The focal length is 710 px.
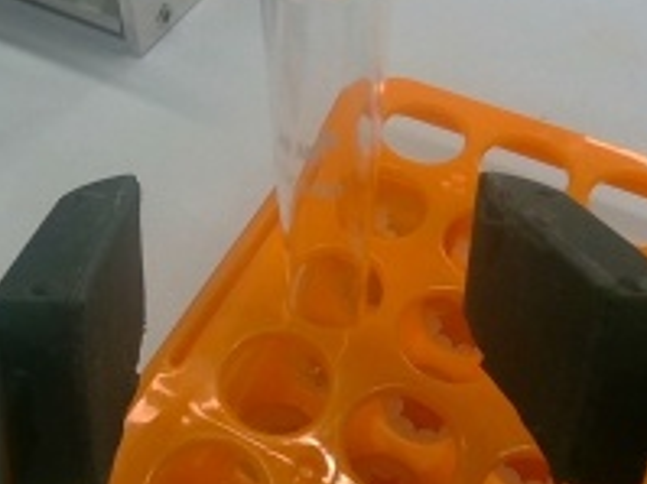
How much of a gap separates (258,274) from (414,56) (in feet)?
0.467

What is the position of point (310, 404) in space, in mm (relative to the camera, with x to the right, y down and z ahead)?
(-2, 27, 119)

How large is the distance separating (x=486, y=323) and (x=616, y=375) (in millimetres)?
23

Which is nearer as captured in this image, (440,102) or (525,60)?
(440,102)

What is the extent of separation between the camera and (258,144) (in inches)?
8.61

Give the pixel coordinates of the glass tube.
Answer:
(323, 92)

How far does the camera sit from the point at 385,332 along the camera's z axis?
0.412 feet

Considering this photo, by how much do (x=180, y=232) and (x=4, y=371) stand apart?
128 mm

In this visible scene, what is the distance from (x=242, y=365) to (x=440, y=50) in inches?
6.51

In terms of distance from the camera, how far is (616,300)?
7.5 centimetres

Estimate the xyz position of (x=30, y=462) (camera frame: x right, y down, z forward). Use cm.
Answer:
(-3.1, 2.3, 7.2)

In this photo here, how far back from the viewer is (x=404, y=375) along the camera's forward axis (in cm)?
12.1

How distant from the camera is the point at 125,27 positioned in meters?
0.232

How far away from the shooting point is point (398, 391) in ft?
0.391

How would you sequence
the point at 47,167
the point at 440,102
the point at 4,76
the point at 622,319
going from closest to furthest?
the point at 622,319 → the point at 440,102 → the point at 47,167 → the point at 4,76

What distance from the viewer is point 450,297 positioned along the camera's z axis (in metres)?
0.131

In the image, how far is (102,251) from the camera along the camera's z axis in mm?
80

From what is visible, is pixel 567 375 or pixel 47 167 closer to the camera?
pixel 567 375
